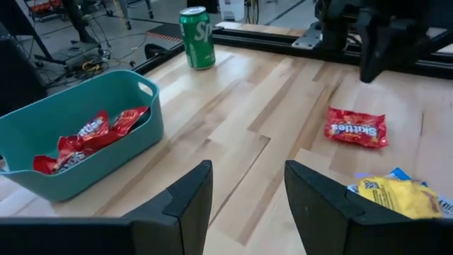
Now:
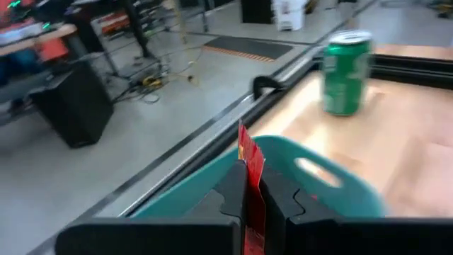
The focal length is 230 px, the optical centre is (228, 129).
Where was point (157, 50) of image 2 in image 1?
[97, 35]
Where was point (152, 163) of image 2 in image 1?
hidden
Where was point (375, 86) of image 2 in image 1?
[232, 52]
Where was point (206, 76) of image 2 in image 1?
hidden
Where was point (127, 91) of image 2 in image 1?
[63, 76]
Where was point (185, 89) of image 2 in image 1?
hidden
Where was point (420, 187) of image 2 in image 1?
[223, 103]
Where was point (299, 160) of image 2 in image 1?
[138, 83]
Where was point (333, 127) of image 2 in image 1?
[192, 76]
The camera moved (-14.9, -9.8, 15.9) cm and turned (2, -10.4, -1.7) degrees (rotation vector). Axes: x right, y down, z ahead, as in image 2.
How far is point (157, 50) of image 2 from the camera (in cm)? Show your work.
Match in image 1: (97, 35)
Lens distortion: small
Corrected for the turn = (97, 35) rotated by (-2, 10.4, 1.7) degrees = (151, 48)
Disparity in x = 151 - 157 = -6 px, too small to triangulate
Depth ≈ 375.7 cm
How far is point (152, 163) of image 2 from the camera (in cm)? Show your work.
Match in image 1: hidden, so can't triangulate
Depth ≈ 169.1 cm
